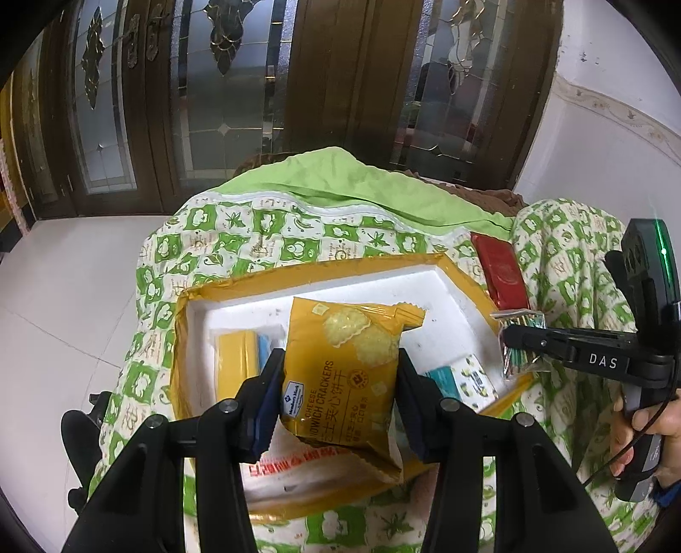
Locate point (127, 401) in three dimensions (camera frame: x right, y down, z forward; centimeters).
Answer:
(-19.7, 10.7, 16.6)

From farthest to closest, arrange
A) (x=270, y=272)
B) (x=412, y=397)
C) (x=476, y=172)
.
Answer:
(x=476, y=172) > (x=270, y=272) > (x=412, y=397)

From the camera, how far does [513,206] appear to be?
532mm

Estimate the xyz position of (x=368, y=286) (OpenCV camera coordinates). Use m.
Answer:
(0.033, 0.000, 0.288)

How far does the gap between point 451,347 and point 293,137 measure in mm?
932

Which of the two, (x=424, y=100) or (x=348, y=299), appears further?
(x=424, y=100)

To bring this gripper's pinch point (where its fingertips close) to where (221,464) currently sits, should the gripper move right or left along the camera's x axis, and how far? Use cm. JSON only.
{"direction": "left", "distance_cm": 3.0}

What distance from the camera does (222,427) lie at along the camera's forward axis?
0.212 feet

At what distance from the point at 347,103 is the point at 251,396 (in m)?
0.976

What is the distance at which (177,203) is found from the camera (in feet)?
3.492

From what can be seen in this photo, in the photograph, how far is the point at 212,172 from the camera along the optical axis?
98.1cm

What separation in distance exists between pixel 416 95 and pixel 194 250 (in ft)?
2.981

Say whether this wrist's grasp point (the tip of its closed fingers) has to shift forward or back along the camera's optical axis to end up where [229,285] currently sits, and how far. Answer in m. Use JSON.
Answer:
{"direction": "forward", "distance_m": 0.089}

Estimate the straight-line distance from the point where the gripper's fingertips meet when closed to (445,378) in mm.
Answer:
105

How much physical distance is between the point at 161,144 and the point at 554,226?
137.1 cm

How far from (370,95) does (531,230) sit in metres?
0.735

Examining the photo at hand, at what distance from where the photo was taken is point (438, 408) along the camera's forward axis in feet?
0.246

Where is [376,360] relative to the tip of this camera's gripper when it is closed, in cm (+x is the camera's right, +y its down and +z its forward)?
(1.5, -0.5, -2.9)

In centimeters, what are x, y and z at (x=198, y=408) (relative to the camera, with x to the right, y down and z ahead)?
(-10.7, 9.4, 16.4)

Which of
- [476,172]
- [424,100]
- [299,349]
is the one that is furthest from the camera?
[476,172]

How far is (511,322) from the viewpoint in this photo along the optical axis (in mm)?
188

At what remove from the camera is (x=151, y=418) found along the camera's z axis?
63mm

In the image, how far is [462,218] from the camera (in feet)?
1.300

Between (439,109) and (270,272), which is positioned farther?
(439,109)

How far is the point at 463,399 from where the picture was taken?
7.61 inches

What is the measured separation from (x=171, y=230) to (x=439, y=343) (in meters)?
0.353
